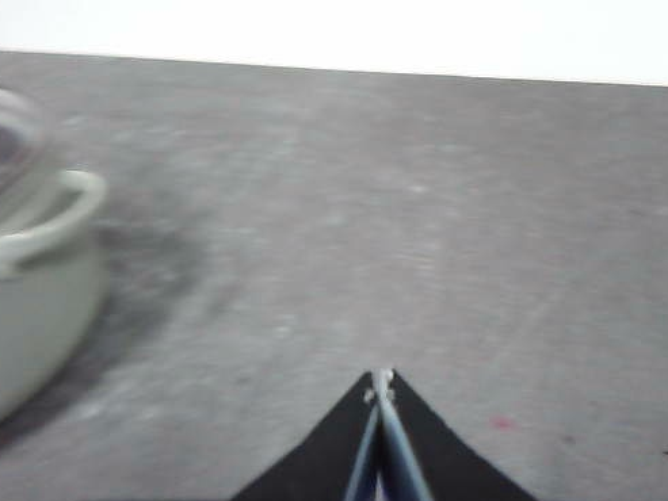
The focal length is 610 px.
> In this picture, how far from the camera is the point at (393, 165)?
0.589 metres
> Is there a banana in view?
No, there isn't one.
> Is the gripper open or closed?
The gripper looks closed, with its tips together.
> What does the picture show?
A gripper points over a mottled grey surface, with part of a pale, rounded pot with a handle at the left edge.
